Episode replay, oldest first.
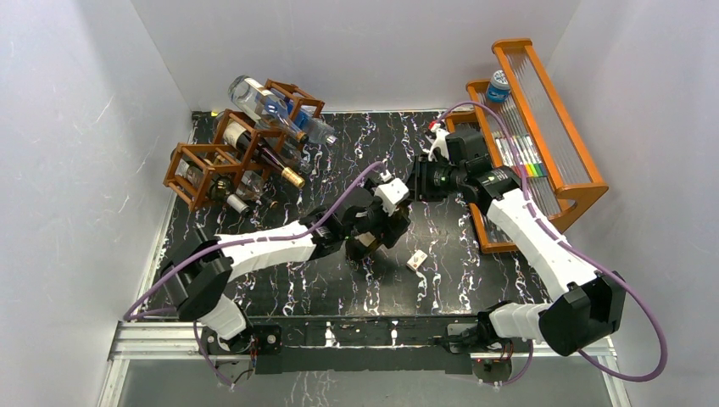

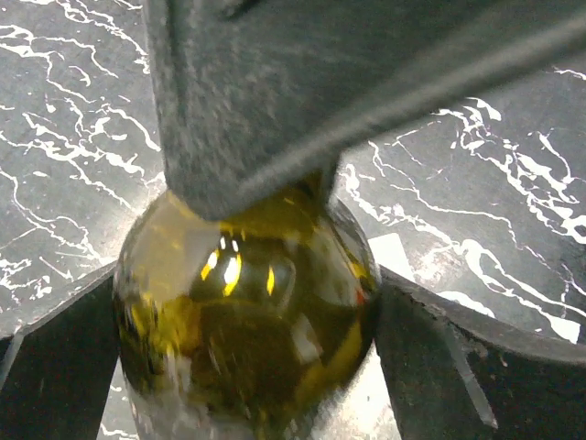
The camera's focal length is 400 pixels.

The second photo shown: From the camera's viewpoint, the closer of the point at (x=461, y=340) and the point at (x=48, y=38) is the point at (x=461, y=340).
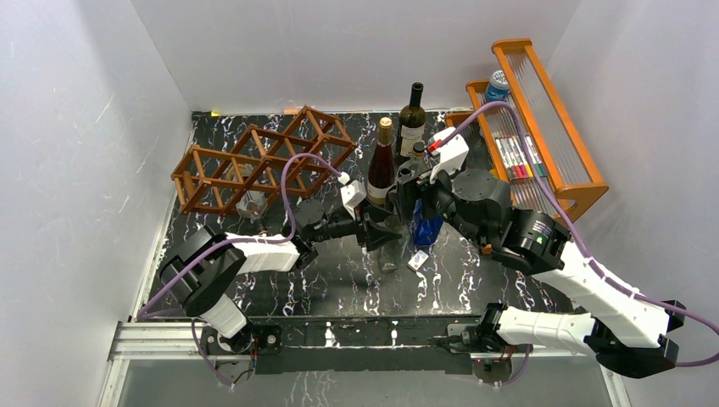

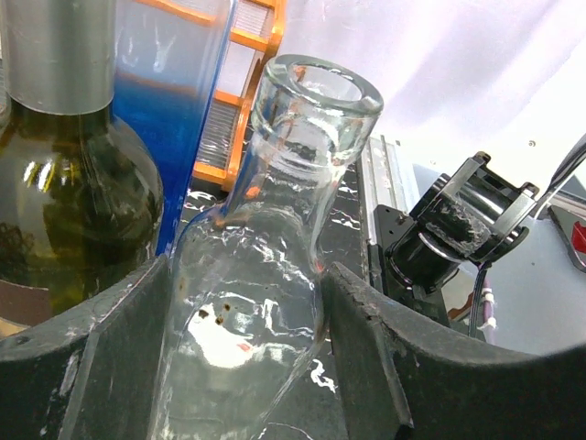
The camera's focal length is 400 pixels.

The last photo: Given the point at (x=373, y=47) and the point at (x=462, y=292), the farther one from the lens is the point at (x=373, y=47).
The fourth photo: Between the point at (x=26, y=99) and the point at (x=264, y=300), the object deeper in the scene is the point at (x=264, y=300).
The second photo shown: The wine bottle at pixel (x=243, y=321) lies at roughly 95 millimetres from the camera.
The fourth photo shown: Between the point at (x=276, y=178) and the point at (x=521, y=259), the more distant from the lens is the point at (x=521, y=259).
